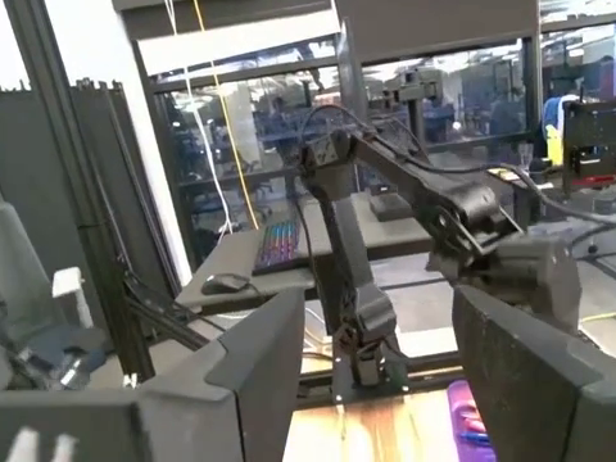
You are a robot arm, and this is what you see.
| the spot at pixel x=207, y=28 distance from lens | 332 centimetres |
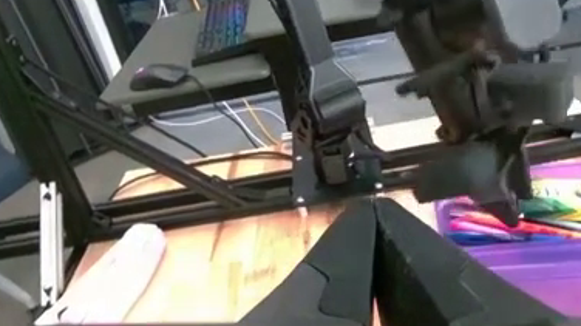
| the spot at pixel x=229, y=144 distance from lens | 239 centimetres |
